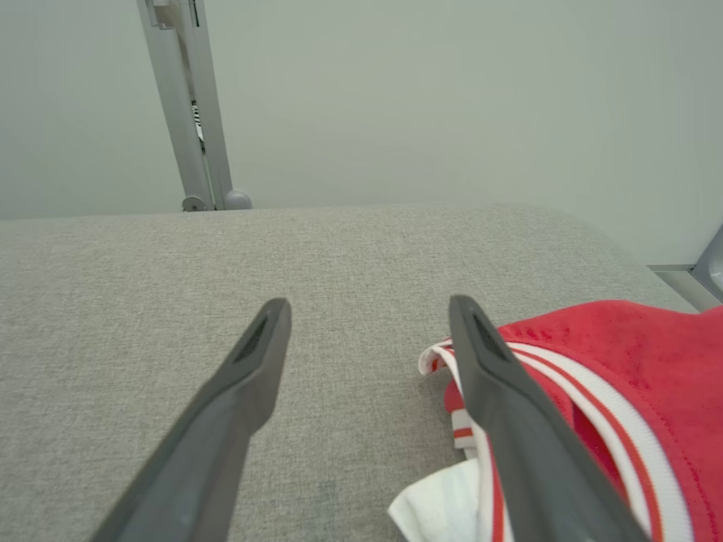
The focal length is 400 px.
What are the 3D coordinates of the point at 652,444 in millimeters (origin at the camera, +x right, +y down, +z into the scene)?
(91, 54, 123)

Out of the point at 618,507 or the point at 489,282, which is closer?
the point at 618,507

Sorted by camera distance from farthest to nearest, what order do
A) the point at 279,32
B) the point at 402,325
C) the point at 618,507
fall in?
the point at 279,32, the point at 402,325, the point at 618,507

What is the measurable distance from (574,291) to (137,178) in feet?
1.961

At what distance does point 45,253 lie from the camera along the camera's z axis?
0.914ft

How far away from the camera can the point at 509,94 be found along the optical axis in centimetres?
59.6

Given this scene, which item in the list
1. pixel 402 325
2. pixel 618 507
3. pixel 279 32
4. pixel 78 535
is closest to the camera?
pixel 618 507

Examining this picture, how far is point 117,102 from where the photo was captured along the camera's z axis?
1.731 ft

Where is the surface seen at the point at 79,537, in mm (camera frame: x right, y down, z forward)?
(-104, 98, 138)

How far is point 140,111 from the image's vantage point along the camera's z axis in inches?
21.24

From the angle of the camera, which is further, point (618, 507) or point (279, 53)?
point (279, 53)

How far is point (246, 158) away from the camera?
0.610m

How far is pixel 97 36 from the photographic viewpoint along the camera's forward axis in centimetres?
48.0

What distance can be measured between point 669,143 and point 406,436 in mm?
753

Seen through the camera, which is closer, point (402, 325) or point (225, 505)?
point (225, 505)

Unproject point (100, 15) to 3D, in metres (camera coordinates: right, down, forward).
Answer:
(-0.318, -0.311, 0.468)

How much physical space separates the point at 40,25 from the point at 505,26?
1.945ft

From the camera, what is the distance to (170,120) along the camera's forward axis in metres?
0.554

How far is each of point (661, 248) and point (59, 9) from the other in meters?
1.066

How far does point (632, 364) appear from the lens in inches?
6.04

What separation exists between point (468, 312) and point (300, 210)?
0.952 feet

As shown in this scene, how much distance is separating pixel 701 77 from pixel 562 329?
700 millimetres

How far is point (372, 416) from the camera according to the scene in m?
0.188
